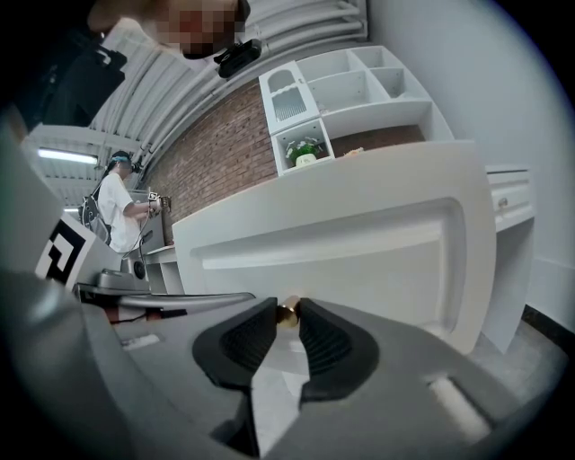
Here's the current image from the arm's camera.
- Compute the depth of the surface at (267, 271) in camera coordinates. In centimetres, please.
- about 11.8 centimeters
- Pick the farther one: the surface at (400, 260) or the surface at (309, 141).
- the surface at (309, 141)
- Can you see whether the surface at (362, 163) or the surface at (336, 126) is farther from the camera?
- the surface at (336, 126)
